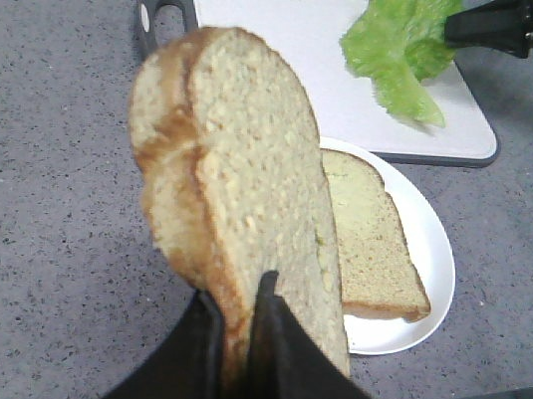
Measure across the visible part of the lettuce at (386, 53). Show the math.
Real size ≈ 11.3 cm
Endpoints: (342, 47), (449, 63)
Size in pixels = √((449 − 342)² + (63 − 47)²) = 108 px
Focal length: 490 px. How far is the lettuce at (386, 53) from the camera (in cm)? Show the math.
Depth = focal length × real size / size in pixels = 490 × 11.3 / 108 = 51.3 cm
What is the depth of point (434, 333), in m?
0.358
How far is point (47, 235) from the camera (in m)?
0.312
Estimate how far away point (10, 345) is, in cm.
27.1
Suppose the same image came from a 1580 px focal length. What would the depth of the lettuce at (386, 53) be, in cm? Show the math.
Depth = focal length × real size / size in pixels = 1580 × 11.3 / 108 = 165.3 cm
